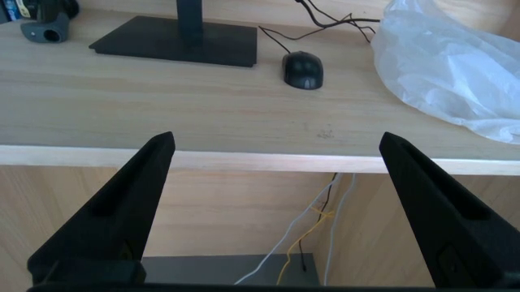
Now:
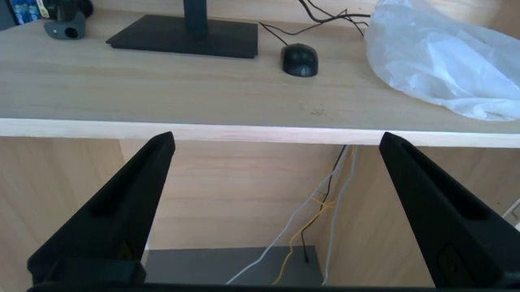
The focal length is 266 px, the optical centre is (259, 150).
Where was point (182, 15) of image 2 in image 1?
[175, 17]
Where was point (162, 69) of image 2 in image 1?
[150, 79]
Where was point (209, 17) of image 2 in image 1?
[204, 19]
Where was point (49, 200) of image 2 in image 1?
[29, 216]
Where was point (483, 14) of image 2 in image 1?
[493, 19]
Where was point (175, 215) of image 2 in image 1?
[168, 222]
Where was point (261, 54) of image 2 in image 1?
[260, 62]
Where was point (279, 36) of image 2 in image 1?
[280, 42]
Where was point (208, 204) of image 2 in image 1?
[203, 212]
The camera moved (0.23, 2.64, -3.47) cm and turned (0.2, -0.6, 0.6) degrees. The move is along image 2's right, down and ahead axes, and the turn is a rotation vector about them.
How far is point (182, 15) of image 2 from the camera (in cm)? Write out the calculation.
Match in image 1: (175, 17)
Lens distortion: small
Without the rotation = (175, 17) rotated by (-0.2, 0.6, -0.6) degrees = (177, 19)
Shift in x = 177 - 182 = -5 px, too small to triangulate
Depth: about 58.8 cm
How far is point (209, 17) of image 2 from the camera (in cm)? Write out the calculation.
Match in image 1: (204, 19)
Lens distortion: small
Without the rotation = (204, 19) rotated by (-0.2, 0.6, -0.6) degrees = (206, 21)
Shift in y = 21 - 17 = 4 px, too small to triangulate
Depth: about 63.9 cm
